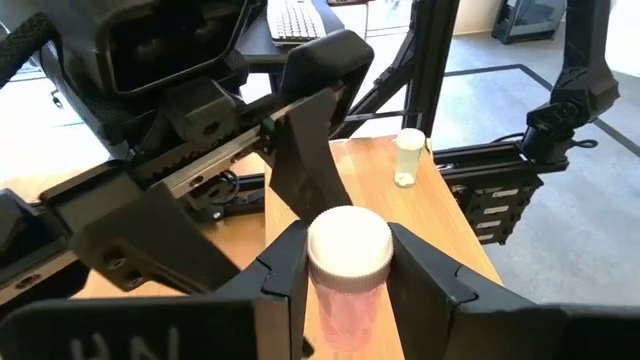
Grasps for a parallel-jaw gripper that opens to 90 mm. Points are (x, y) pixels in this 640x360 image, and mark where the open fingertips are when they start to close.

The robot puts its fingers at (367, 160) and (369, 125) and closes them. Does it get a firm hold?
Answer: No

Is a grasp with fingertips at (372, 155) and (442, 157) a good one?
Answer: Yes

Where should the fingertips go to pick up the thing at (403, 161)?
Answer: [[384, 156], [431, 162]]

